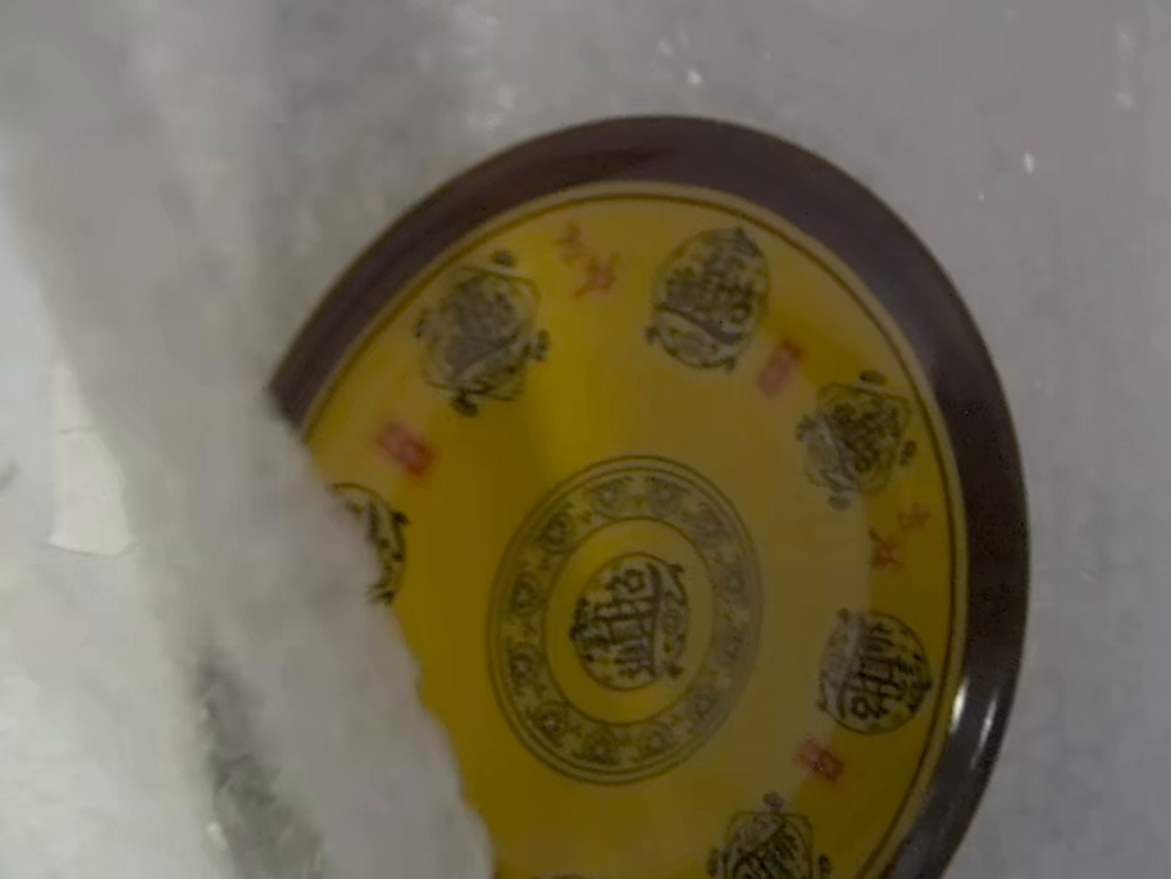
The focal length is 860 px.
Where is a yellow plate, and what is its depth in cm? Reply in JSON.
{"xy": [645, 402], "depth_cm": 15.7}
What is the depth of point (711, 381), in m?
0.159
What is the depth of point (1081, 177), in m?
0.183
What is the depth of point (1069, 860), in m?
0.201
